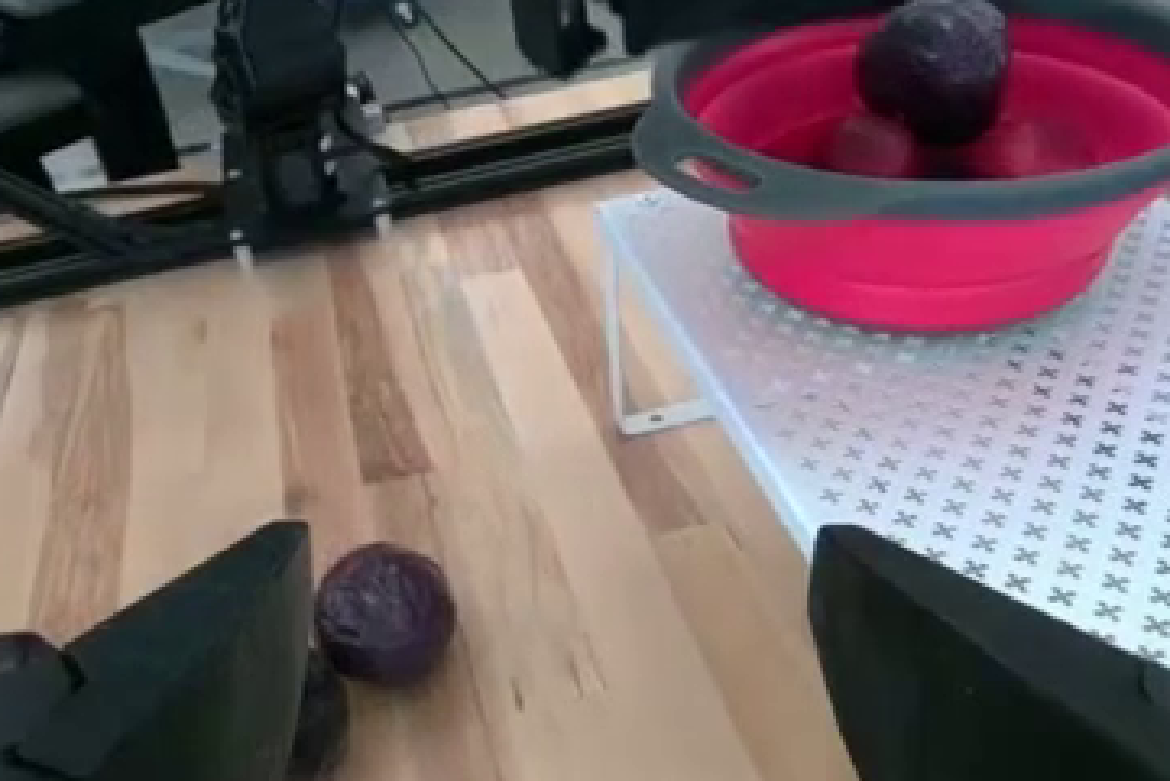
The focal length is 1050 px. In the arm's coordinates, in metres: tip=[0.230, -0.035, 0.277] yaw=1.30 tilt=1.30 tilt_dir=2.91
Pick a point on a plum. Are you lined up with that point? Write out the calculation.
Plum: pixel (935, 56)
Where the gripper would land if lowered vertically: below the picture
Error right in the picture: about 0.165 m
Error up in the picture: about 0.327 m
Picture right, in the arm's axes = (cos(yaw), sin(yaw)) = (cos(1.30), sin(1.30)) = (0.267, 0.964)
Picture up, in the arm's axes = (-sin(yaw), cos(yaw)) = (-0.964, 0.267)
Move = error right * picture right + error up * picture up = 0.165 * (0.267, 0.964) + 0.327 * (-0.964, 0.267) = (-0.271, 0.246) m
Target = tip + move = (0.230, -0.035) + (-0.271, 0.246) = (-0.041, 0.211) m
Length of the move = sqrt((-0.271)^2 + 0.246^2) = 0.366 m
Lined up (within 0.02 m)? 0.366 >= 0.02, so no
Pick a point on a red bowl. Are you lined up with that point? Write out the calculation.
Red bowl: pixel (899, 254)
Where the gripper would land if lowered vertically: below the picture
Error right in the picture: about 0.121 m
Error up in the picture: about 0.228 m
Picture right, in the arm's axes = (cos(yaw), sin(yaw)) = (cos(1.30), sin(1.30)) = (0.267, 0.964)
Picture up, in the arm's axes = (-sin(yaw), cos(yaw)) = (-0.964, 0.267)
Move = error right * picture right + error up * picture up = 0.121 * (0.267, 0.964) + 0.228 * (-0.964, 0.267) = (-0.187, 0.178) m
Target = tip + move = (0.230, -0.035) + (-0.187, 0.178) = (0.043, 0.143) m
Length of the move = sqrt((-0.187)^2 + 0.178^2) = 0.258 m
Lined up (within 0.02 m)? 0.258 >= 0.02, so no
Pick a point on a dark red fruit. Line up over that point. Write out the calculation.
Dark red fruit: pixel (380, 607)
Where the gripper would land if lowered vertically: below the picture
Error right in the picture: about -0.079 m
Error up in the picture: about 0.222 m
Picture right, in the arm's axes = (cos(yaw), sin(yaw)) = (cos(1.30), sin(1.30)) = (0.267, 0.964)
Picture up, in the arm's axes = (-sin(yaw), cos(yaw)) = (-0.964, 0.267)
Move = error right * picture right + error up * picture up = -0.079 * (0.267, 0.964) + 0.222 * (-0.964, 0.267) = (-0.235, -0.017) m
Target = tip + move = (0.230, -0.035) + (-0.235, -0.017) = (-0.005, -0.052) m
Length of the move = sqrt((-0.235)^2 + (-0.017)^2) = 0.236 m
Lined up before moving (within 0.02 m)? 0.236 >= 0.02, so no
